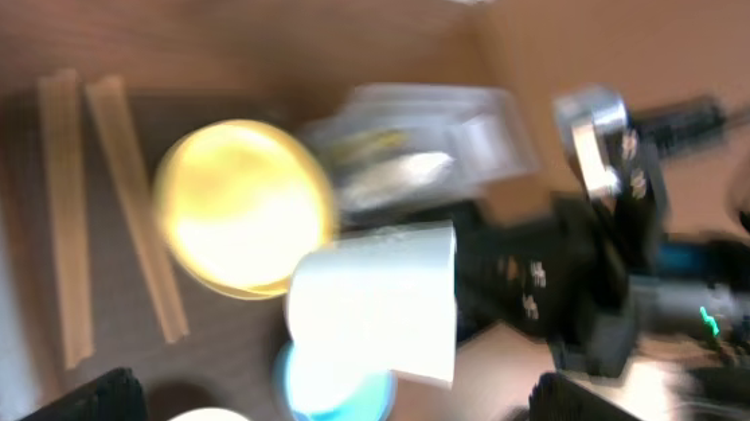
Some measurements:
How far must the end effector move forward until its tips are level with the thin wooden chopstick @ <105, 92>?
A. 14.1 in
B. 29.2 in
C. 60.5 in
A
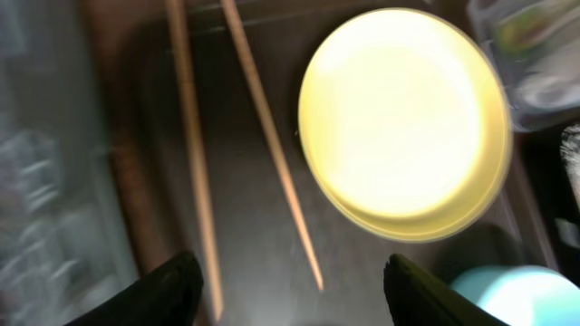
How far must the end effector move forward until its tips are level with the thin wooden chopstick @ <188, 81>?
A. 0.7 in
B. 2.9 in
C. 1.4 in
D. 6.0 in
D
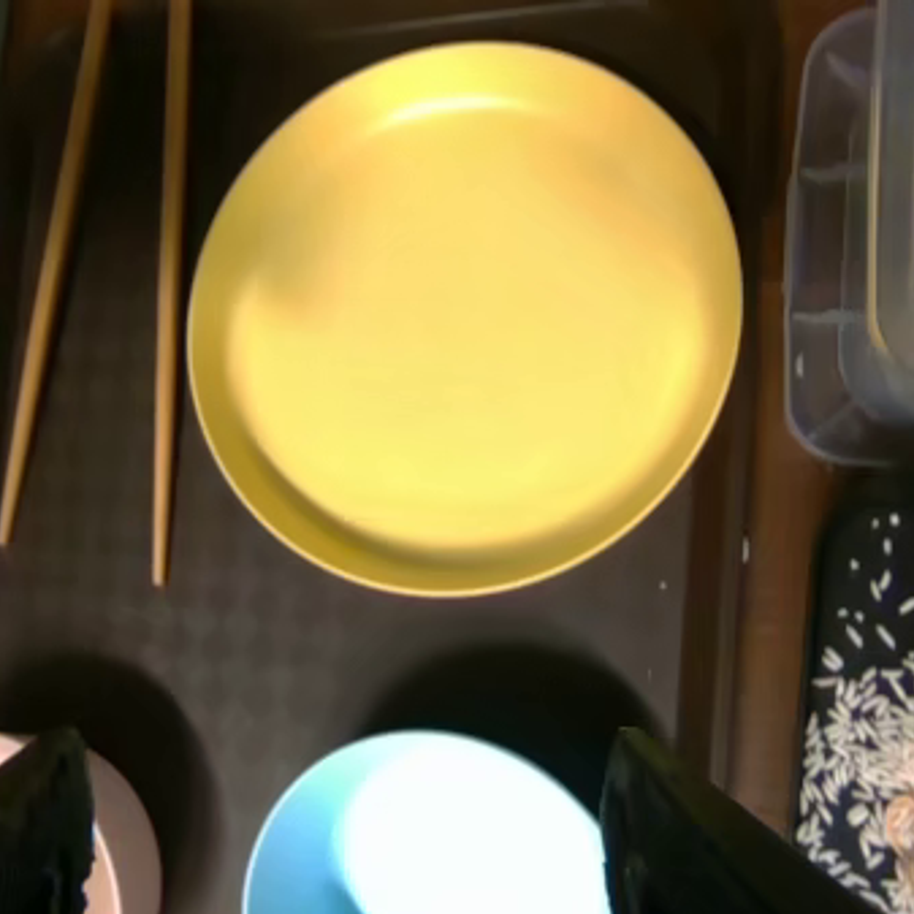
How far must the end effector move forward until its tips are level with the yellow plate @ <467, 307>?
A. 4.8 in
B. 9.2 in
B
